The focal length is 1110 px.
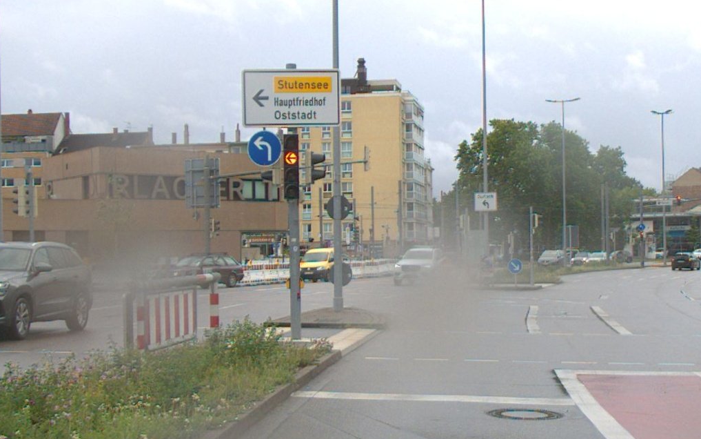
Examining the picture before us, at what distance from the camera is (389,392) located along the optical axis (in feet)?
39.7

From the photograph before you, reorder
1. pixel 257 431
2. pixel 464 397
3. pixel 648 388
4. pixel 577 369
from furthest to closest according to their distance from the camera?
pixel 577 369 → pixel 648 388 → pixel 464 397 → pixel 257 431

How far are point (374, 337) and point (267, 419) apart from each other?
1031 cm

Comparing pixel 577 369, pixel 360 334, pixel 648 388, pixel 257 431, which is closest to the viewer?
pixel 257 431

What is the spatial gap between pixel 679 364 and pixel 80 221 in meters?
53.7

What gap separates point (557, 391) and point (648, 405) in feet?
4.78

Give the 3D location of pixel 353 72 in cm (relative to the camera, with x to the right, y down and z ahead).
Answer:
(7, -244, 1960)

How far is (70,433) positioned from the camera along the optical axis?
7.40 meters

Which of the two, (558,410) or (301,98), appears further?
(301,98)

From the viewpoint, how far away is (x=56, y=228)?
212ft

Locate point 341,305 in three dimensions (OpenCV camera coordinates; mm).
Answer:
(-214, 2022, 27427)

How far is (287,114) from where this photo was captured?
64.0 feet

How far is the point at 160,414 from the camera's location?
9062mm

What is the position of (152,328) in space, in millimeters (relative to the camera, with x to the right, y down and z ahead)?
(-2250, 1189, 12828)

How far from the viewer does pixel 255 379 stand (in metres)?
10.6

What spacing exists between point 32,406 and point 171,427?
3.92ft

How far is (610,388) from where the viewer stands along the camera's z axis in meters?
12.6

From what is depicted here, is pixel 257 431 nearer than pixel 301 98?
Yes

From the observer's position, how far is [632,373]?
14.3m

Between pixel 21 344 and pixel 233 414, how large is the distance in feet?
33.1

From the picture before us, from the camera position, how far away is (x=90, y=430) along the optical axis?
7.18m

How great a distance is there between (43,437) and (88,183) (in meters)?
62.4

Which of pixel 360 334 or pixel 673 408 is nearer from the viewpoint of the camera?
pixel 673 408
